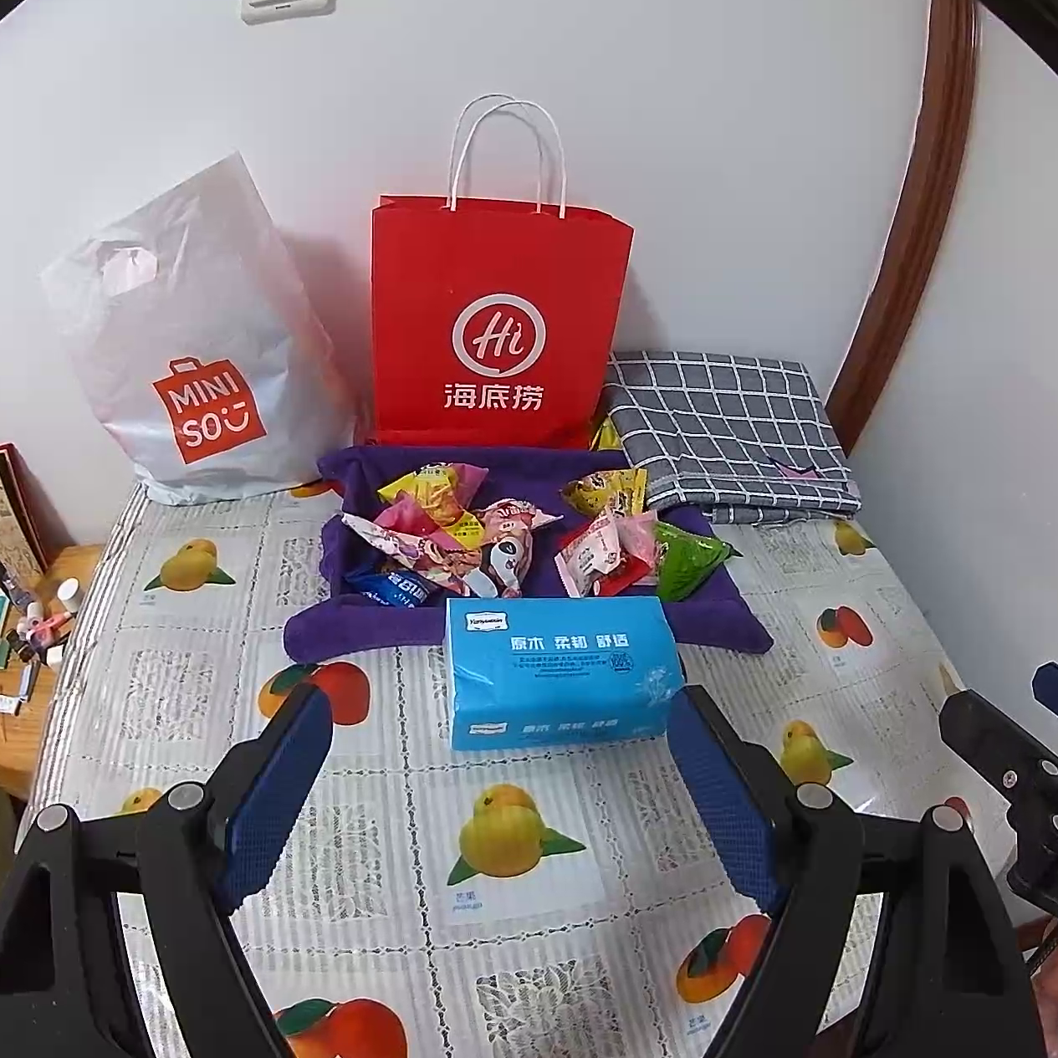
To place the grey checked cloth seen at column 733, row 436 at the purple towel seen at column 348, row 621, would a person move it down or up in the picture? down
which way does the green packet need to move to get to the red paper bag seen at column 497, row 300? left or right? left
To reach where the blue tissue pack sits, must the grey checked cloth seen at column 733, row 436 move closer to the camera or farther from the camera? closer
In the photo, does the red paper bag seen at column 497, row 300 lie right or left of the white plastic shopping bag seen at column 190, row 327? right
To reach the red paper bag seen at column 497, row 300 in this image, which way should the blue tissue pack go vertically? up
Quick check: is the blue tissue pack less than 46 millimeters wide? nope
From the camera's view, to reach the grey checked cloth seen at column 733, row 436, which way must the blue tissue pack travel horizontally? right
